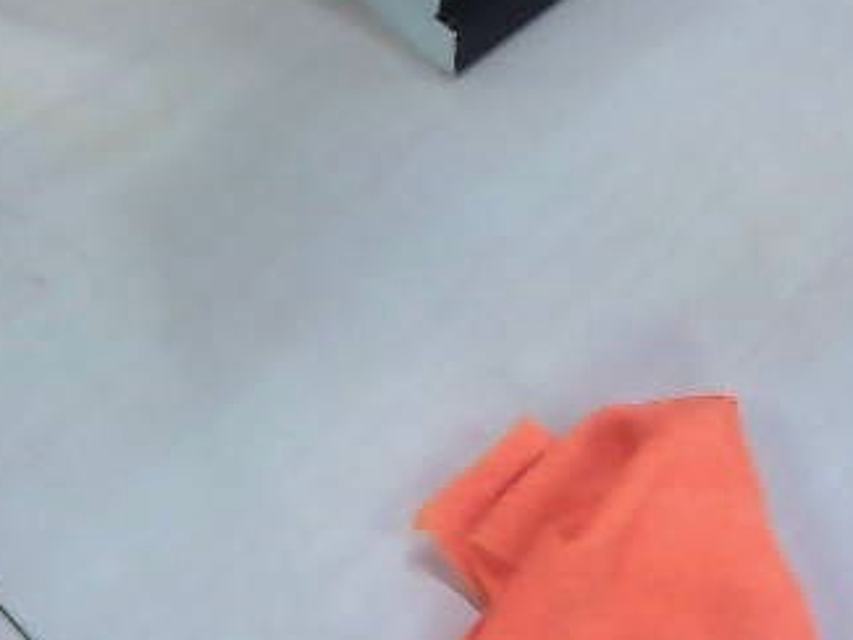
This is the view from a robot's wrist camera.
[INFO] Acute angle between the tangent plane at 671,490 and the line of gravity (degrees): 71
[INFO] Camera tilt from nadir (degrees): 31
